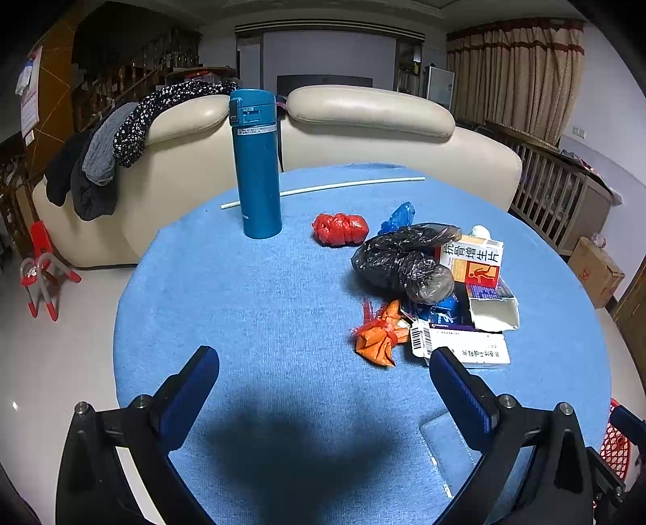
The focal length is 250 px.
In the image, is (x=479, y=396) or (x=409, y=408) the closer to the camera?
(x=479, y=396)

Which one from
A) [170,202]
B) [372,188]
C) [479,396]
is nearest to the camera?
[479,396]

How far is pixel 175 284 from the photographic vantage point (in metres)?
0.293

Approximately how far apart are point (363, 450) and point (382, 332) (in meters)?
0.107

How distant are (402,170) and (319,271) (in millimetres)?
552

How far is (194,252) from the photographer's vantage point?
34.8 cm

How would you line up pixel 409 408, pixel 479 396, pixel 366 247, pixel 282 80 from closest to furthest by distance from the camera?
pixel 479 396 → pixel 409 408 → pixel 366 247 → pixel 282 80

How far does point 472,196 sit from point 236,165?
0.642m

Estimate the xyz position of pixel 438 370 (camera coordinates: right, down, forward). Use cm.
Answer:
(5.2, 4.2, 9.7)

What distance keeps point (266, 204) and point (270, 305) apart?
0.170m

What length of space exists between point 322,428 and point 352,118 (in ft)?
2.415

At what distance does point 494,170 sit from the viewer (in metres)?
0.680

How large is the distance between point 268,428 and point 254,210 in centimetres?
30.1

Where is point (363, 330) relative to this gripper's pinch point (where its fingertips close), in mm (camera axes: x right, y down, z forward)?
(38, 15, 89)

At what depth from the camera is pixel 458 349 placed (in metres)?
0.211

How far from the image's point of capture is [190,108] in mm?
590

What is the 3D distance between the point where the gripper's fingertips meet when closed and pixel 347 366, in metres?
0.105

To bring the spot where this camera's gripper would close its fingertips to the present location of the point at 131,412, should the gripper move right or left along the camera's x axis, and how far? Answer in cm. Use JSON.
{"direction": "left", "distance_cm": 6.1}

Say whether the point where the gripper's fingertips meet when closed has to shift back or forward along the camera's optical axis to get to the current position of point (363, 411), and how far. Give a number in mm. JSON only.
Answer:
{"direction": "forward", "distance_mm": 55}

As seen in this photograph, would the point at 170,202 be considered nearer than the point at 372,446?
No

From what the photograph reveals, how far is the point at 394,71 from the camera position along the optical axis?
3.270m

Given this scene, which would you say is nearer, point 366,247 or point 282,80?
point 366,247

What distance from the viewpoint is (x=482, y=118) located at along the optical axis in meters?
2.563

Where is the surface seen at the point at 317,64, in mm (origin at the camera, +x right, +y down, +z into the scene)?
(-75, -3783, 3206)

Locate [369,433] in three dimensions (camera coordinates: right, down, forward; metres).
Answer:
(0.038, 0.128, 0.170)

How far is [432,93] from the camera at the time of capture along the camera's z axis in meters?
3.239

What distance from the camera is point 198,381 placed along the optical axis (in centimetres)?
8.2
